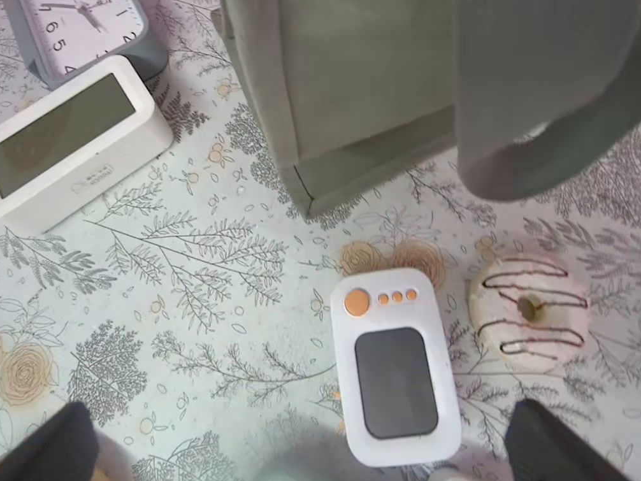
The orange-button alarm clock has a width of seven centimetres.
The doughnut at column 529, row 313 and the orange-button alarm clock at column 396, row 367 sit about nine centimetres from each other.
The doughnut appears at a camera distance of twenty-seven centimetres.
